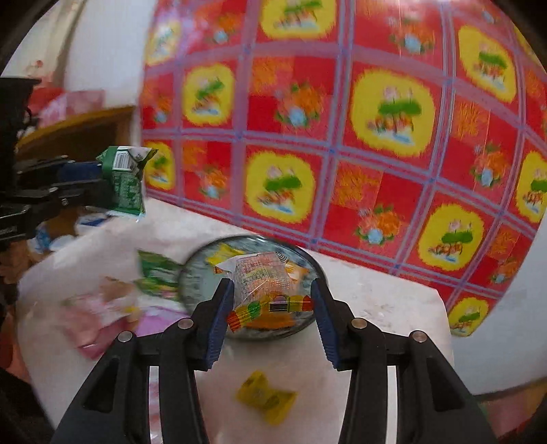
Can you see whether the point at (x=250, y=244) or the white table near (x=376, y=307) is farther from the camera?
A: the white table near (x=376, y=307) B: the point at (x=250, y=244)
Answer:
B: the point at (x=250, y=244)
Length of the straight line joining the yellow sweet near (x=267, y=400) and the point at (x=329, y=277)?
A: 8.5 cm B: 18.4 cm
Answer:
B: 18.4 cm
Seen from the camera, which is farther off, the yellow sweet near (x=267, y=400) or the plate near (x=191, y=277)?
A: the plate B: the yellow sweet
Answer:
A: the plate
